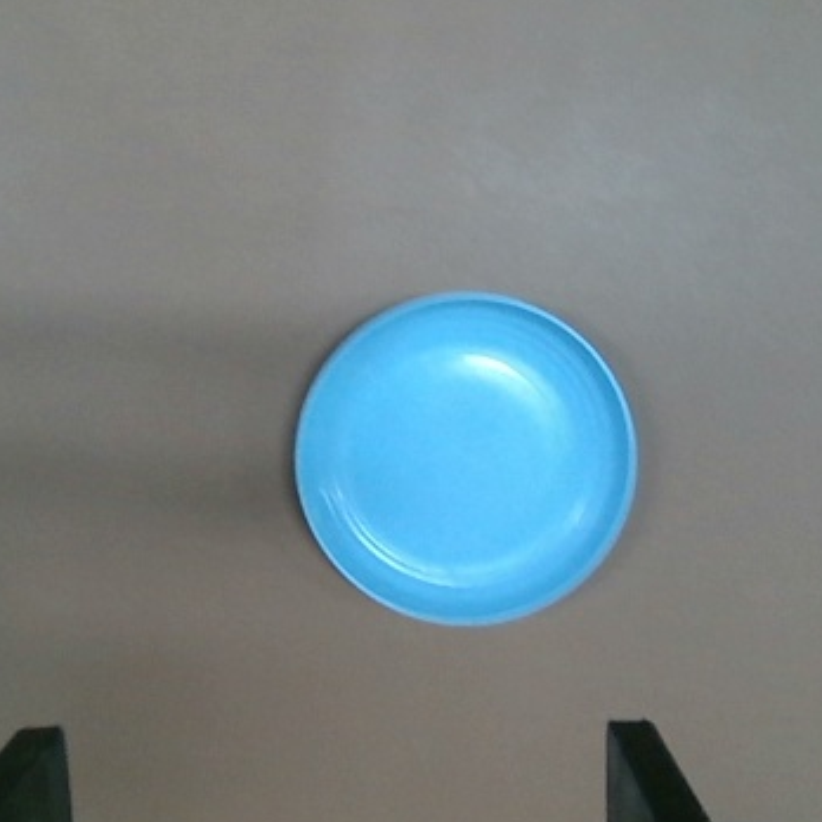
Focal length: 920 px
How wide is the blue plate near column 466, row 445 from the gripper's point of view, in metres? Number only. 0.196
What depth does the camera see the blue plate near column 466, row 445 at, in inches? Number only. 21.6
